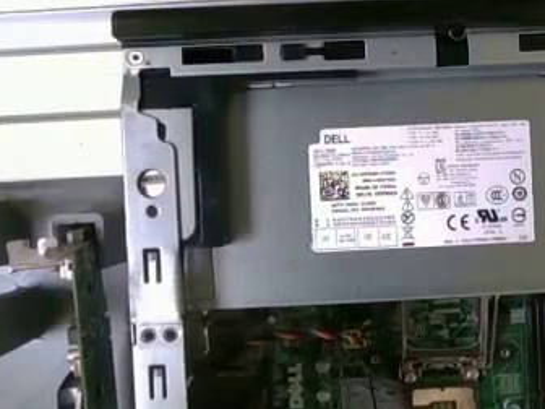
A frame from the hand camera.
Give me the range from the camera to point (166, 336). -> About 8.3 inches from the camera.
Camera-to-point (198, 309) range? -> Roughly 8.8 inches.
depth from camera for point (333, 310) -> I'd estimate 14.2 inches.
From where this photo was taken, how far away is point (260, 17)? -> About 8.3 inches from the camera.
what depth is point (104, 169) at -> The camera is 15.2 inches from point (104, 169).
Tell me whether point (253, 252) is closer to the camera than point (55, 289). -> yes
Give an estimate of the distance between point (260, 17) and point (104, 169). -> Around 8.0 inches.
